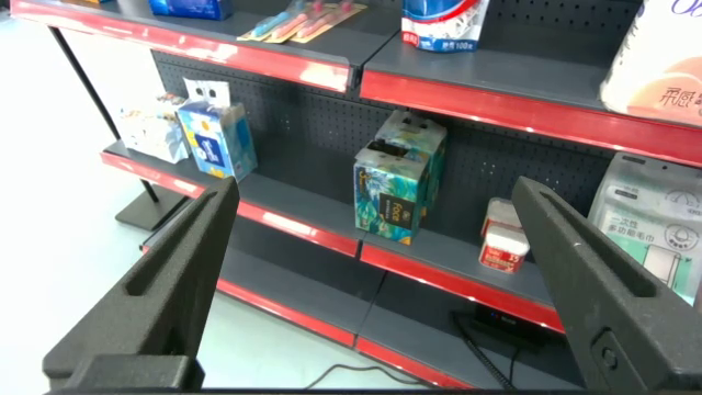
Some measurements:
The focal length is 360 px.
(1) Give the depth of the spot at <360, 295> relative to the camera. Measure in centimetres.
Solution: ~111.1 cm
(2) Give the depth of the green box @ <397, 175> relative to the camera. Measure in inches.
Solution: ~26.3 in
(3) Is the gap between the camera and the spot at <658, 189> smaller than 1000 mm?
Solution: yep
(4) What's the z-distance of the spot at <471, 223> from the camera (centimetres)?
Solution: ~83.0 cm
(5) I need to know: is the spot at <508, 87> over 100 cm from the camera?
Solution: nope
